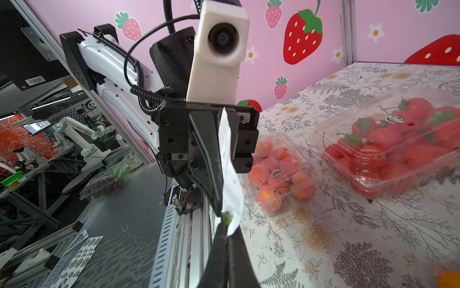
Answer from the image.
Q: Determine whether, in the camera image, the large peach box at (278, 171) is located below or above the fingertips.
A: above
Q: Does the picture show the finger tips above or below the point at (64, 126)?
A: below
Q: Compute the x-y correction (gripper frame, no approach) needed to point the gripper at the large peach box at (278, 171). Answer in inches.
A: 4.0 inches to the right, 4.2 inches down
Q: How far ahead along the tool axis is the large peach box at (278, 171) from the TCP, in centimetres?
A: approximately 20.0 centimetres
